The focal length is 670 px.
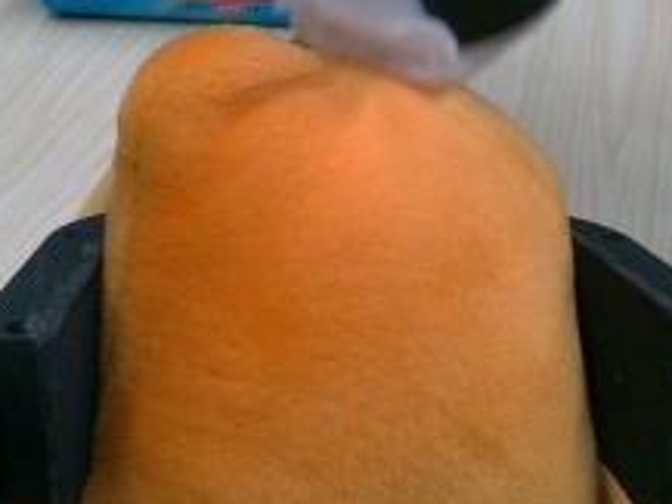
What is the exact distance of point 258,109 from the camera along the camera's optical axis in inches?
3.01

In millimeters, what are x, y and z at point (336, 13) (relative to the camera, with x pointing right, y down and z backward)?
(0, -30, -84)

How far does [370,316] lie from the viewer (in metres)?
0.072

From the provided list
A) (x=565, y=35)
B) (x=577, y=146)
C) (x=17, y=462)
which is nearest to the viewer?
(x=17, y=462)

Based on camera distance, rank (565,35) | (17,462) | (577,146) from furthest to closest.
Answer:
(565,35), (577,146), (17,462)

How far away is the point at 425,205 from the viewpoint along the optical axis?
7.6 cm

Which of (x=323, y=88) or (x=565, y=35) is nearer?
(x=323, y=88)

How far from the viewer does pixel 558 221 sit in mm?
89

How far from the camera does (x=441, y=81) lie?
0.086 m

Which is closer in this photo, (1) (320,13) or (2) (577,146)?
(1) (320,13)

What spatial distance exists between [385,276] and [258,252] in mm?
14

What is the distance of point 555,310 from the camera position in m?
0.082

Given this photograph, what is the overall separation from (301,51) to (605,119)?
241mm

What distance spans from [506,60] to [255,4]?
11.9 centimetres

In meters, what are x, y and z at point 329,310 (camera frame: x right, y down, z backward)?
(-0.001, 0.006, -0.072)

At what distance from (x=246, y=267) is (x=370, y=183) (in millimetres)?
16

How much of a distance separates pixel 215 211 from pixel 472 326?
31 millimetres

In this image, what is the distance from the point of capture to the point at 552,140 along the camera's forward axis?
0.278m

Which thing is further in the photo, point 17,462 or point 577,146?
point 577,146

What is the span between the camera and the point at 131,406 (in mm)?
74

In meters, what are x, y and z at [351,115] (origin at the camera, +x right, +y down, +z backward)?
(0.002, -0.016, -0.077)

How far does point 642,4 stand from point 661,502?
338mm

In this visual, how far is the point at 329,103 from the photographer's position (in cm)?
7.7
